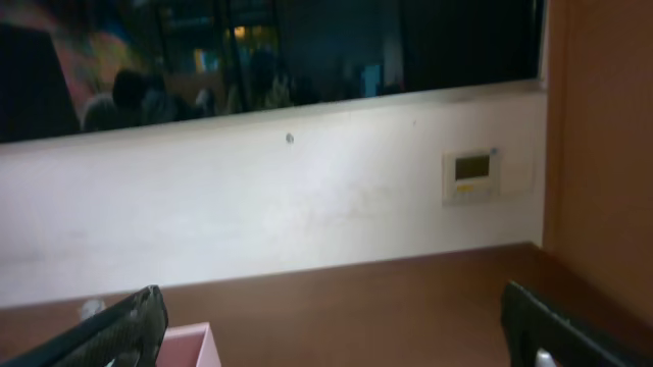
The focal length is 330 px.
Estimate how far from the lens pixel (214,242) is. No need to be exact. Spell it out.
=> seventy-nine centimetres
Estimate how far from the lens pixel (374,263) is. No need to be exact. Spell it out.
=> eighty-two centimetres
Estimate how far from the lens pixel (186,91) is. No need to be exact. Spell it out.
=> seventy centimetres
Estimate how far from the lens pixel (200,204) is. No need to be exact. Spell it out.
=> seventy-seven centimetres
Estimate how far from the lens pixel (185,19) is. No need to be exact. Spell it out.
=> sixty-six centimetres
